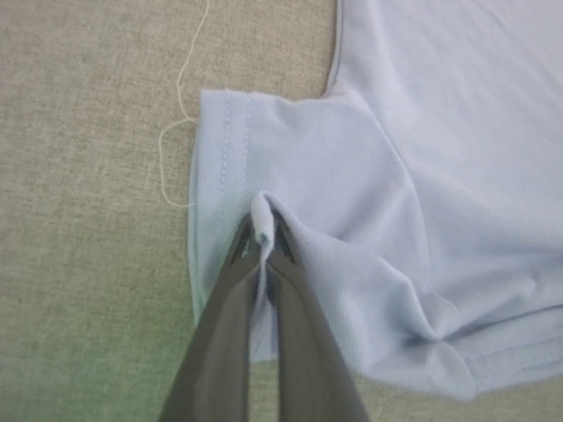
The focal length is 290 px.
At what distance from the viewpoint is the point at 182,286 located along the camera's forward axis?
0.103 m

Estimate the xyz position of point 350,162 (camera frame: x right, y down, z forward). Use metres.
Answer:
(0.032, -0.023, 0.136)

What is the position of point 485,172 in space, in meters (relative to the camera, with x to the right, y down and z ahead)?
(0.115, -0.022, 0.169)

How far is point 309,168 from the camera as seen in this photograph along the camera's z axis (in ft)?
0.420

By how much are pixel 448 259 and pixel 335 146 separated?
0.081 m

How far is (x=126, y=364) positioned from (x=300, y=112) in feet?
0.395

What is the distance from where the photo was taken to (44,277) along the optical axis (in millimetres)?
88

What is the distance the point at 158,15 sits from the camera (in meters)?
0.118

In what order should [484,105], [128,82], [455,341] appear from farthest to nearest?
[484,105], [455,341], [128,82]

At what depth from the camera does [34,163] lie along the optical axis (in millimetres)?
92

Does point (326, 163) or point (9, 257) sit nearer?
point (9, 257)

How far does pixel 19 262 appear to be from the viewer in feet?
0.283

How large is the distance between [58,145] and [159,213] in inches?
1.76

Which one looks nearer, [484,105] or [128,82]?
[128,82]

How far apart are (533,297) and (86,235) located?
0.700 ft

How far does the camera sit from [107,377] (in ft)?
0.297

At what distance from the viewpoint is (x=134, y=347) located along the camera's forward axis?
0.095 m

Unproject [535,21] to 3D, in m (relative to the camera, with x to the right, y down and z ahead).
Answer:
(0.190, -0.141, 0.215)

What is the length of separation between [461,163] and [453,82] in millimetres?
51

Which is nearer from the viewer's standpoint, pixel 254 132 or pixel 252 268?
pixel 252 268

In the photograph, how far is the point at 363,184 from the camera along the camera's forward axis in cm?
13.7

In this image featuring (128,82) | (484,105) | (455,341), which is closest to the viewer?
(128,82)
